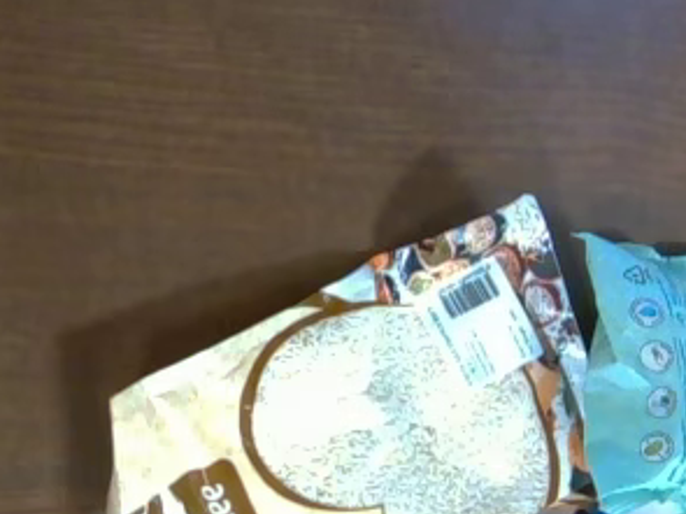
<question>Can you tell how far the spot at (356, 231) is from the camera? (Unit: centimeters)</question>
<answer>~34.8 centimeters</answer>
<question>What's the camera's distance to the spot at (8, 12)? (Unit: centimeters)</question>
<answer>~29.5 centimeters</answer>
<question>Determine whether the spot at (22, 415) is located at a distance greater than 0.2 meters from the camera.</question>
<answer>Yes</answer>
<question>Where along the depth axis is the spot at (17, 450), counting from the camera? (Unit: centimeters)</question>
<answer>~29.7 centimeters</answer>
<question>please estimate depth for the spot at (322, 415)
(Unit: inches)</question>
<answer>~12.8 inches</answer>
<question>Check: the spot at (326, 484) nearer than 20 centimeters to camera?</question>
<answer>No</answer>
